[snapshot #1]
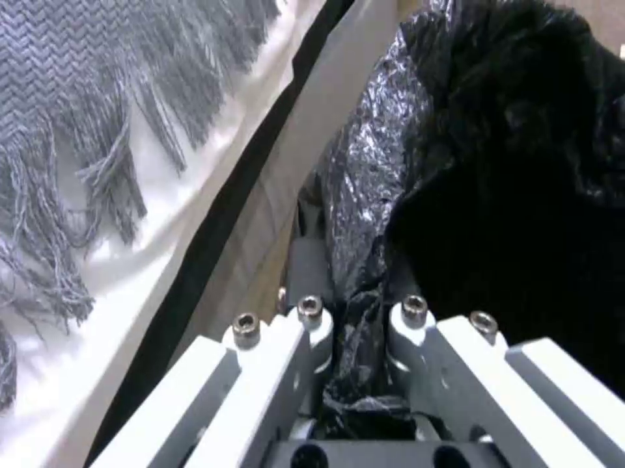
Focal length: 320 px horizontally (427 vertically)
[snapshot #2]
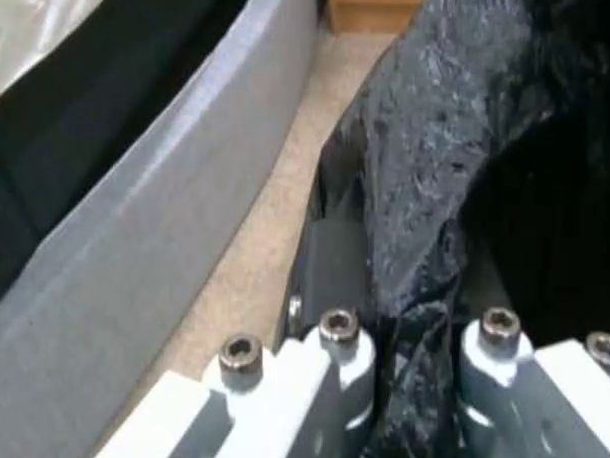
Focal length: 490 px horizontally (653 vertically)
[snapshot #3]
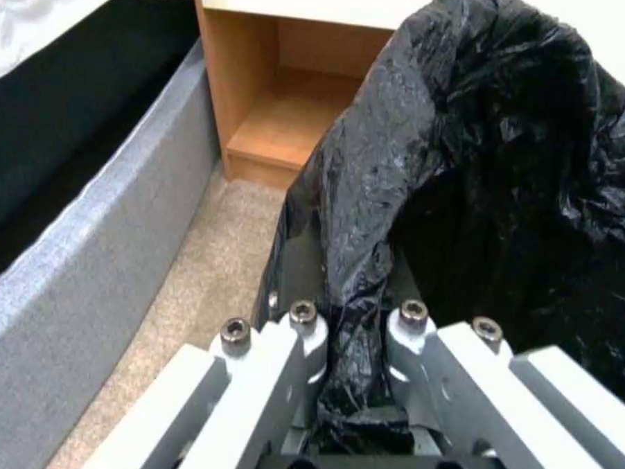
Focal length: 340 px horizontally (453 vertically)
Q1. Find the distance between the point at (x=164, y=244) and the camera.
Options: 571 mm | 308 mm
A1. 571 mm

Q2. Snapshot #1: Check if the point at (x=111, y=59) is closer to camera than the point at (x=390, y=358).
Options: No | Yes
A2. No

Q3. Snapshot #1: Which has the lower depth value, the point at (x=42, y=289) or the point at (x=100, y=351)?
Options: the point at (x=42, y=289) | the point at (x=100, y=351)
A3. the point at (x=42, y=289)

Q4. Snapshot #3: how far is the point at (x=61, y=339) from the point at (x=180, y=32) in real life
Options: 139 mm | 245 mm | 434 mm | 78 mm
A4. 434 mm

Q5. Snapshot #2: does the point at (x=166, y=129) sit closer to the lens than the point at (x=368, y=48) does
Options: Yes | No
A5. Yes

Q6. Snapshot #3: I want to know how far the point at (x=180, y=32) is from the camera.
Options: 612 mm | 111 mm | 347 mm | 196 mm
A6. 612 mm

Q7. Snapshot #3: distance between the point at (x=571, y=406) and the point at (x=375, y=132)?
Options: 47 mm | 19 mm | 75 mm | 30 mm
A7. 75 mm

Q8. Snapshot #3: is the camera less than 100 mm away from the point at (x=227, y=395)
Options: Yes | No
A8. Yes

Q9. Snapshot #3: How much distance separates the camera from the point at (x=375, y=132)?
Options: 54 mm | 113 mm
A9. 113 mm

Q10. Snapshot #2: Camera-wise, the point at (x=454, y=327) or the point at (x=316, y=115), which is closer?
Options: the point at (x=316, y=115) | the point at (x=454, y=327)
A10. the point at (x=454, y=327)

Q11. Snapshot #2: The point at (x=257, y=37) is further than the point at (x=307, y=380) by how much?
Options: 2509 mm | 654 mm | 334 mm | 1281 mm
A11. 654 mm

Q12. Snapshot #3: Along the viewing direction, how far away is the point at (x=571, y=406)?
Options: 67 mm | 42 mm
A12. 67 mm

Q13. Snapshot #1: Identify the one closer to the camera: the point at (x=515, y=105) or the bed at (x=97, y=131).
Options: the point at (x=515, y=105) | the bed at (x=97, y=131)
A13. the point at (x=515, y=105)

